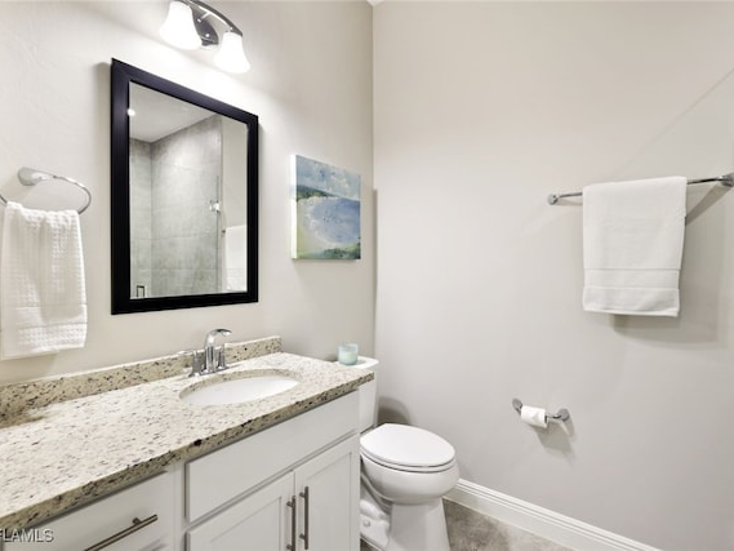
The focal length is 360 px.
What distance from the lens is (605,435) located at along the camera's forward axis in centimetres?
149

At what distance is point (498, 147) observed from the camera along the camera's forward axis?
1753mm

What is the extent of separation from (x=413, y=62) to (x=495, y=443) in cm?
210

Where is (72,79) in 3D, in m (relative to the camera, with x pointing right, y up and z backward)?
(-0.84, 0.56, -1.06)

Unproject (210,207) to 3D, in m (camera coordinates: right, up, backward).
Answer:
(-0.60, 0.26, -1.39)

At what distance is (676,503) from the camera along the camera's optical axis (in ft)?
4.46

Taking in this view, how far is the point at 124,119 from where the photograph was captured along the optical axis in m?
1.15

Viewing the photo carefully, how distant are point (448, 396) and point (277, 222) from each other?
49.8 inches

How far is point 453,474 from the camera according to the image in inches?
57.3

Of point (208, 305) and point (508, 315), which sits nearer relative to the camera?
point (208, 305)

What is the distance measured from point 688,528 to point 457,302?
48.9 inches

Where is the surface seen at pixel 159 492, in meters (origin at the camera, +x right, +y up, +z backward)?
(-0.42, -0.44, -0.74)

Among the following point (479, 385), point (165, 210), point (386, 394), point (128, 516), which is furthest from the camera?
point (386, 394)

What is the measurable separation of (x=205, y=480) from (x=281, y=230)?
108 centimetres

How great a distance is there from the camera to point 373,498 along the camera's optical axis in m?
1.69

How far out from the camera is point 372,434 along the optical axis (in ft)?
5.51

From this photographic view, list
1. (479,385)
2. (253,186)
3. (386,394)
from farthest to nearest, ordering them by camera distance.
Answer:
1. (386,394)
2. (479,385)
3. (253,186)

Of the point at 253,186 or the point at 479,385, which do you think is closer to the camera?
the point at 253,186

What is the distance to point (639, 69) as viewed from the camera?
4.62 ft

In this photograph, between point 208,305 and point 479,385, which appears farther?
point 479,385

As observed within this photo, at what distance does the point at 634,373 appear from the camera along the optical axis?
56.5 inches

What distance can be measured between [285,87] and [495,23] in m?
1.07

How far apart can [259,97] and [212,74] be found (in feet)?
0.70
